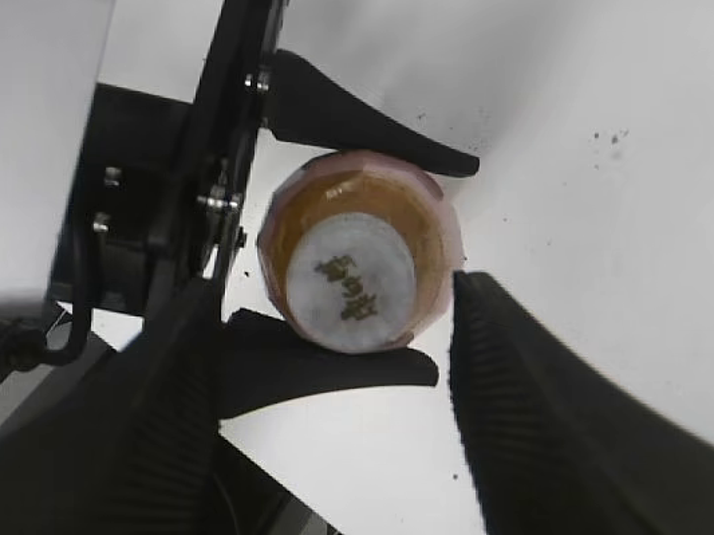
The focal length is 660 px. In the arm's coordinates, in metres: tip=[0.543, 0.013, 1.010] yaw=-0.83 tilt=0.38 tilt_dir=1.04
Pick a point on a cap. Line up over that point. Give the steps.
Cap: at (352, 271)
Where the gripper would land: (346, 304)
Offset right in the image ≈ 0.001 m
Offset up in the image ≈ 0.007 m
Image right, in the arm's axes = (cos(yaw), sin(yaw)) = (cos(-0.83), sin(-0.83)) = (0.675, -0.738)
Image up, in the arm's axes = (-sin(yaw), cos(yaw)) = (0.738, 0.675)
Move = offset right × image right + offset up × image up = 0.001 × (0.675, -0.738) + 0.007 × (0.738, 0.675) = (0.006, 0.004) m
New position = tip + move = (0.543, 0.013) + (0.006, 0.004) = (0.549, 0.017) m
Distance to move = √(0.006² + 0.004²) = 0.007 m
Lined up before the move (within 0.02 m)? 0.007 < 0.02, so yes
